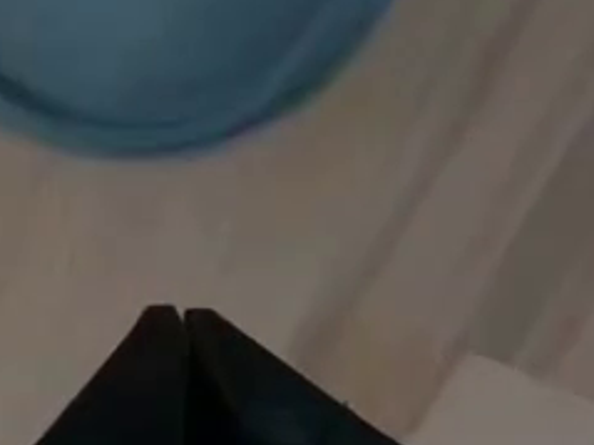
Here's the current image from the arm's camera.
Input: I need the actual distance from the surface at [413, 157] to the surface at [272, 403], not the on-screen one. Report lengths in millimetres. Leave out the unit.
Output: 131
Input: Which has the larger depth value, the surface at [413, 157] or the surface at [254, 426]?
Output: surface at [413, 157]
Input: Depth estimate for the surface at [33, 379], please. Report lengths in millimetres. Leave out the unit.
Output: 169
Input: What's the camera depth reading for the surface at [98, 431]? Report lengths in millimetres. Leave out the unit.
Output: 68
Input: Assess if the surface at [272, 403] is at a larger distance from the camera than the surface at [75, 192]. True or false?
Output: false
